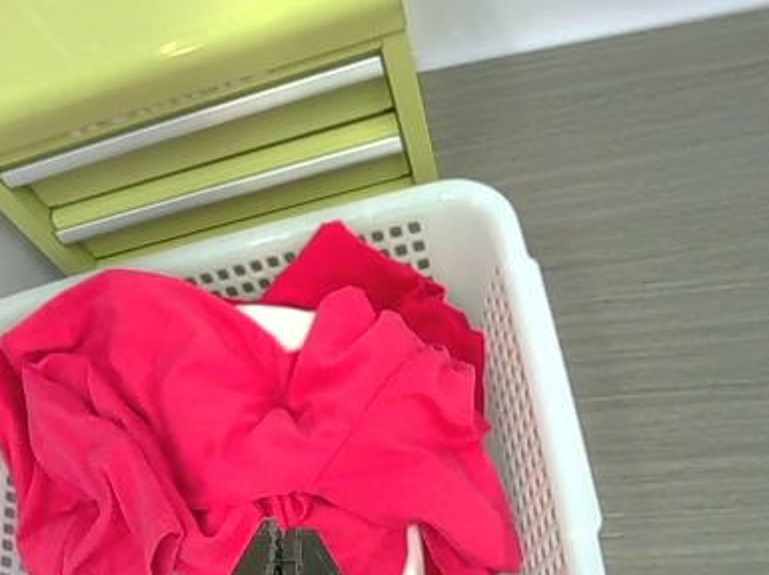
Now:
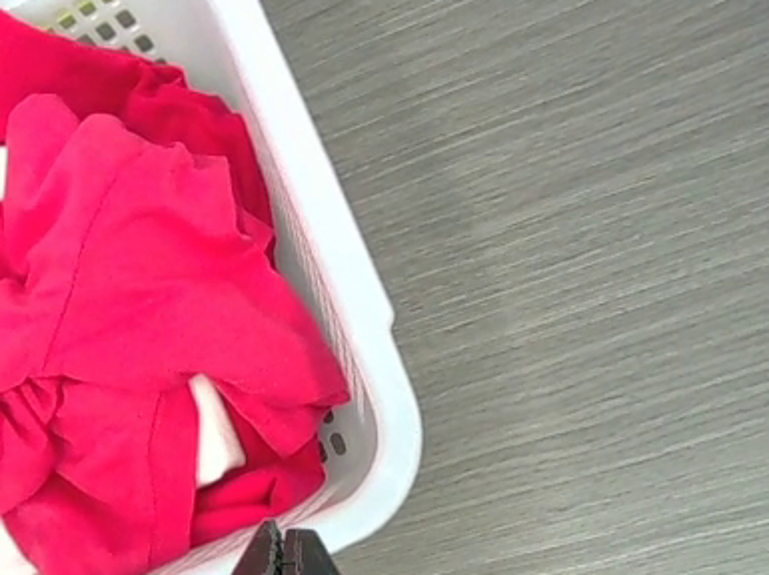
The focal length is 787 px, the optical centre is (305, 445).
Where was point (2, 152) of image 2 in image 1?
[308, 318]
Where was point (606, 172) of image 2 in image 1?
[756, 450]
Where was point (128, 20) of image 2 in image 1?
[420, 247]
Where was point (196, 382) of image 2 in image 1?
[411, 527]
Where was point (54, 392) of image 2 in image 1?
[306, 506]
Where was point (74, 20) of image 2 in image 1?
[383, 237]
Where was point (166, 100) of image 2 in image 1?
[429, 308]
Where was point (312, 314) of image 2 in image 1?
[506, 498]
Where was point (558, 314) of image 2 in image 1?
[698, 549]
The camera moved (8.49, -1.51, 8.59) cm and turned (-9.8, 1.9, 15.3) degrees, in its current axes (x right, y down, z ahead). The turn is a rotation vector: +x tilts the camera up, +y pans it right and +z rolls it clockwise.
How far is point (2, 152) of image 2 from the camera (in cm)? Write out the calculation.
In image 1: (308, 318)
Lens distortion: small
Without the rotation = (308, 318) rotated by (9.8, -1.9, -15.3) degrees = (228, 183)
Disparity in x = 228 - 2 = 226 px
Pixels from centre = 228 - 305 = -77 px
Depth = (focal length * move right - pixels from centre * move ahead) / disparity = (787 * 8.49 - (-77) * 8.59) / 226 = (6681.63 - (-661.43)) / 226 = 7343.06 / 226 = 32.5 cm
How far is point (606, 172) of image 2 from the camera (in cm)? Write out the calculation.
In image 1: (756, 450)
Lens distortion: small
Without the rotation = (756, 450) rotated by (9.8, -1.9, -15.3) degrees = (701, 199)
Disparity in x = 701 - 606 = 95 px
Pixels from centre = 701 - 305 = 396 px
Depth = (focal length * move right - pixels from centre * move ahead) / disparity = (787 * 8.49 - 396 * 8.59) / 95 = (6681.63 - 3401.64) / 95 = 3279.99 / 95 = 34.5 cm
